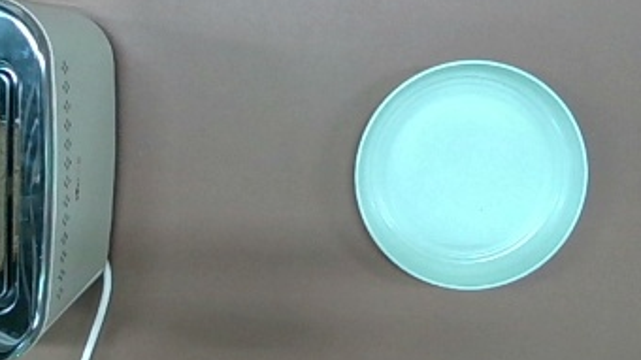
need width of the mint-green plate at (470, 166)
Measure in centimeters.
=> 20.0 centimeters
